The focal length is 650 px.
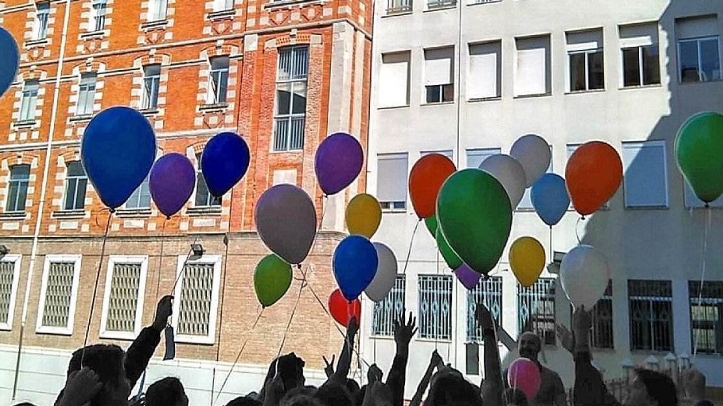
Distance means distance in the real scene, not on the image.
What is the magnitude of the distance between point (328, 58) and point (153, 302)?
6.90 metres

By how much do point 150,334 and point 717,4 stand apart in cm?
1287

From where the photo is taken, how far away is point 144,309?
49.9 ft

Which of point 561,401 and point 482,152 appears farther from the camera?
point 482,152

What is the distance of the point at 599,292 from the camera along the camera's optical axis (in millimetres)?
5802

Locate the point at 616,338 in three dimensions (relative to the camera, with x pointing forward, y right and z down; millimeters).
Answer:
(12175, 4727, 2523)

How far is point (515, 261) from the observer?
22.4 ft

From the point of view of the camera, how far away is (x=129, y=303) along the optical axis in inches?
608

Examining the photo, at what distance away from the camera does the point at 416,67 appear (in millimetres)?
14755

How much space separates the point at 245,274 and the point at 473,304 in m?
4.92

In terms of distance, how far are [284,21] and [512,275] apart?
7.76m

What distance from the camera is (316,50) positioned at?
14.8m

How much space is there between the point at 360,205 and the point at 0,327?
1339 centimetres

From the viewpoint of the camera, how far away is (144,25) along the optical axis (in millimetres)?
17059

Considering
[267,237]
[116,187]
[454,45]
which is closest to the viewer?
[116,187]

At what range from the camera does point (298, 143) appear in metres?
14.7

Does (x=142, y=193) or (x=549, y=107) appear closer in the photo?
(x=549, y=107)

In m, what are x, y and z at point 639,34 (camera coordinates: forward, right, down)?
(13.27, 5.62, -3.42)

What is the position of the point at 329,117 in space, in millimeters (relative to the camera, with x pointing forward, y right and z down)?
(14321, -690, -1878)

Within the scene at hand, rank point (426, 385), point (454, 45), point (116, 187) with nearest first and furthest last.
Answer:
point (426, 385)
point (116, 187)
point (454, 45)

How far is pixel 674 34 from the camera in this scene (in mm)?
12952

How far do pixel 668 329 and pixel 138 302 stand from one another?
11.3 meters
